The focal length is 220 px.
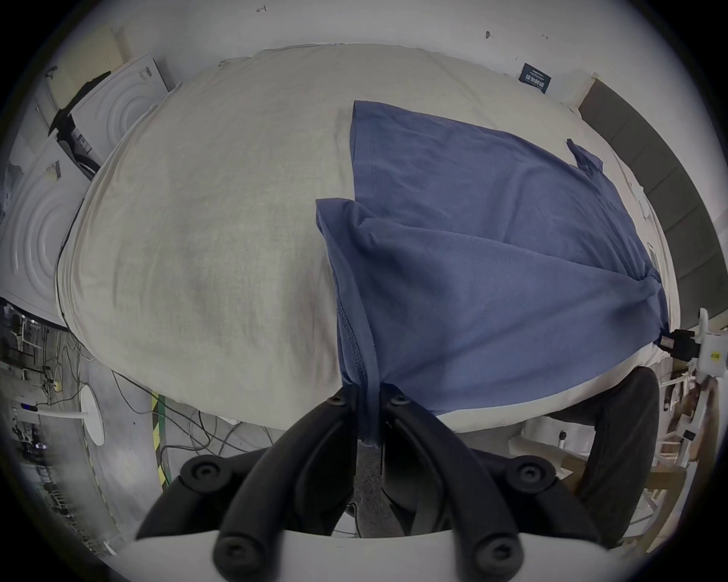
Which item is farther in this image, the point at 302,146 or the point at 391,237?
the point at 302,146

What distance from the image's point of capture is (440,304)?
0.490 ft

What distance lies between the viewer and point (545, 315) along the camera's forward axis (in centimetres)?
15.6

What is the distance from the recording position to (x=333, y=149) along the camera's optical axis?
0.196 meters

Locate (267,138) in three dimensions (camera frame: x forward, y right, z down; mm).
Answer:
(204, -118, -189)

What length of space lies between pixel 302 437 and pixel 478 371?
0.142 m

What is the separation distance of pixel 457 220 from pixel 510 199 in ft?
0.277

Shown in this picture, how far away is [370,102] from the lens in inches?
8.50

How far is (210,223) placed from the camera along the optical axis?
170 mm

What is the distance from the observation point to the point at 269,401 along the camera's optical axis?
146 millimetres

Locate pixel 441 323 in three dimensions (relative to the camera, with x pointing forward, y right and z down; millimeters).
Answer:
(147, 55, 23)

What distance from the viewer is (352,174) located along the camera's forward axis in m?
0.186

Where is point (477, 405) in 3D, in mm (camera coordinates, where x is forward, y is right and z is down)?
(148, 94, 94)

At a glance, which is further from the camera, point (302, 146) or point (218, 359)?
point (302, 146)

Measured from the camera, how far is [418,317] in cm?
14.7

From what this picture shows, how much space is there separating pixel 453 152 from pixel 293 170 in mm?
178

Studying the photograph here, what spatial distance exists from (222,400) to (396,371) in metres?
0.148

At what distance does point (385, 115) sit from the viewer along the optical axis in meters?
0.211

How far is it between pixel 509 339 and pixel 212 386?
0.253 meters

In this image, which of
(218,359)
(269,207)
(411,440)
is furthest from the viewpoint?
(269,207)

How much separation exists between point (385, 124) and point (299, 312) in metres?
0.235

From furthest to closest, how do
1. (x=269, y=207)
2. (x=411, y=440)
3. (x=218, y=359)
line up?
(x=269, y=207) > (x=218, y=359) > (x=411, y=440)

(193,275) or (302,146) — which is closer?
(193,275)
